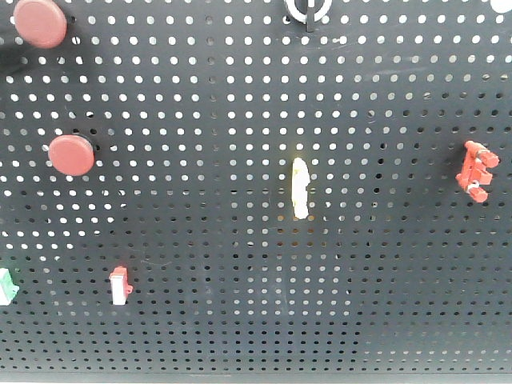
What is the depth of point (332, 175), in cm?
38.4
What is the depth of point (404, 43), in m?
0.331
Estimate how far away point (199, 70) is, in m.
0.339
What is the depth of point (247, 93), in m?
0.348
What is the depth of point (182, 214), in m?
0.403
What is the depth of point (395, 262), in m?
0.430
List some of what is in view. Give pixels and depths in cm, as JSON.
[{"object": "black perforated pegboard", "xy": [196, 116], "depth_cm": 35.7}]
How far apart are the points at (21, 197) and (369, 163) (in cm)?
34.4
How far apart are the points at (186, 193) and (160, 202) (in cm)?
2.7
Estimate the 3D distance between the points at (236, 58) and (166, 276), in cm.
24.5
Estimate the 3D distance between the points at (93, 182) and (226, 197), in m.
0.132
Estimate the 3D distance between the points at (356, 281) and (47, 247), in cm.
33.7
